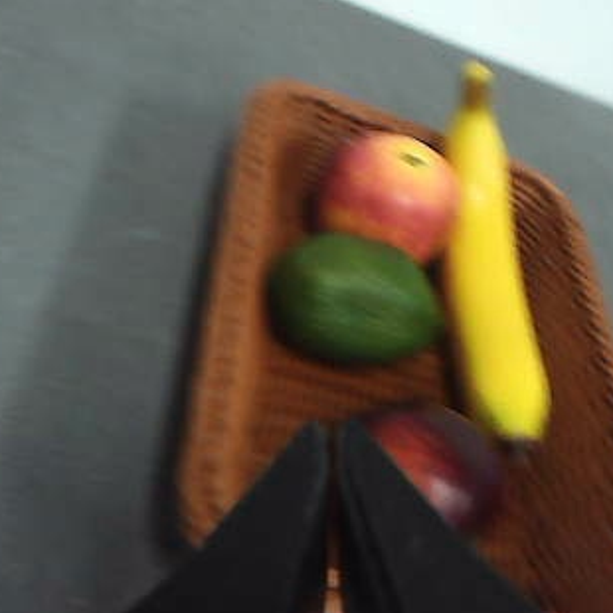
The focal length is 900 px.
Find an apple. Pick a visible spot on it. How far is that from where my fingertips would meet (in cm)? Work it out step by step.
Where the fingertips would meet: pixel (340, 448), depth ≈ 12.3 cm
Apple: pixel (388, 194), depth ≈ 42.0 cm
Forward = object depth − fingertip depth = 42.0 − 12.3 = 29.7 cm
Right of the fingertips ≈ 2.5 cm
Down from the fingertips ≈ -4.7 cm
Distance = √(forward² + right² + down²) = √(29.7² + 2.5² + (-4.7)²) = 30.2 cm
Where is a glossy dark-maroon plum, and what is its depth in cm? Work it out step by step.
Pixel: (437, 461)
Opposite edges: (405, 410), (490, 509)
Apparent size = √((490 − 405)² + (509 − 410)²) = 130 px
Physical size ≈ 4.6 cm
Distance from the camera = focal length × physical size / apparent size = 900 × 4.6 / 130 = 31.8 cm
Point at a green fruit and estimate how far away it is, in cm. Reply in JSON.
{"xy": [356, 301], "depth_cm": 37.9}
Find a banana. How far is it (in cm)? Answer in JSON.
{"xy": [495, 275], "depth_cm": 43.4}
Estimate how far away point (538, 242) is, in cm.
49.1
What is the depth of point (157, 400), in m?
0.37
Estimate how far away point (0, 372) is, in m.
0.35
